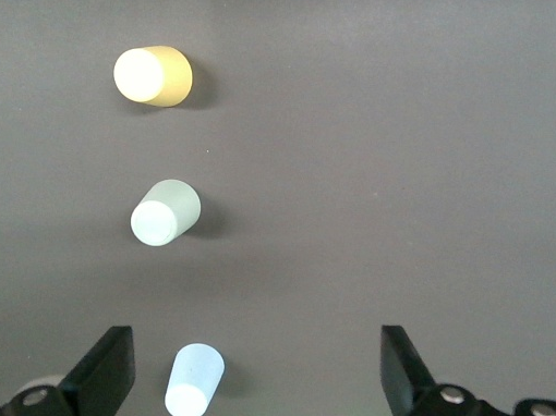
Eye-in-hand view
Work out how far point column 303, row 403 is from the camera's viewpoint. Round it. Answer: 0.66m
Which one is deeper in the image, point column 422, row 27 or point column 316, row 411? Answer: Point column 316, row 411
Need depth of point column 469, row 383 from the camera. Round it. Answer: 0.64m
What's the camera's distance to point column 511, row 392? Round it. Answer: 0.65m
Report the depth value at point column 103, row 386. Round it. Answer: 0.13m
